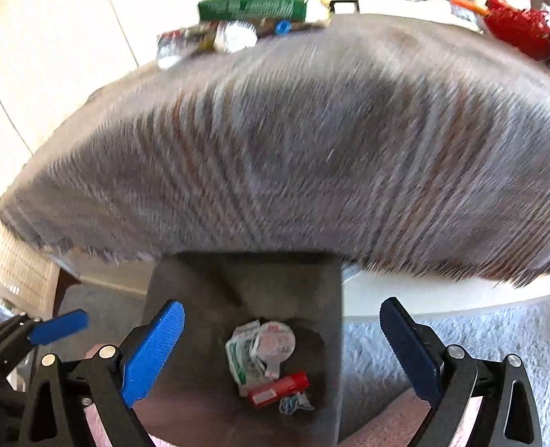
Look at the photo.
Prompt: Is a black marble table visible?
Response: No.

Prompt: Distance of the red tube at <277, 389> relative to the spot at pixel <101, 99>, in centimetres? Digits only.
Response: 40.6

Prompt: Depth of the grey striped fringed cloth at <319, 164> from the viewer, in centimetres? Digits only.
Response: 10.6

Prompt: Range to the grey bin at <200, 290>, in centimetres? Digits only.
Response: 20.9

Prompt: At which pixel can you see the crumpled green-and-white wrapper, and how far away, in centimetres?
Response: <242, 357>, 16.4 cm

